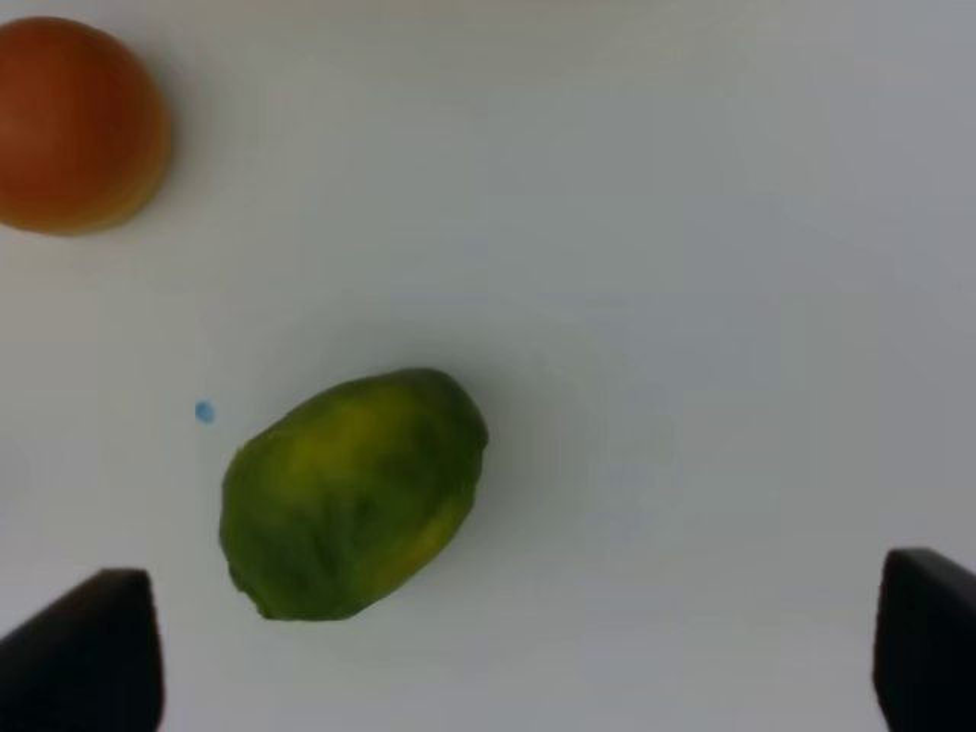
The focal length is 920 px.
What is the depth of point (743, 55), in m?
0.337
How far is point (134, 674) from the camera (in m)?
0.110
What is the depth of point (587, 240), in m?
0.325
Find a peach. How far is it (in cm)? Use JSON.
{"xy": [73, 125], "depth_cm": 27.7}
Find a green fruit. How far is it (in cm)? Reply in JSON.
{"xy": [354, 491], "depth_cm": 25.2}
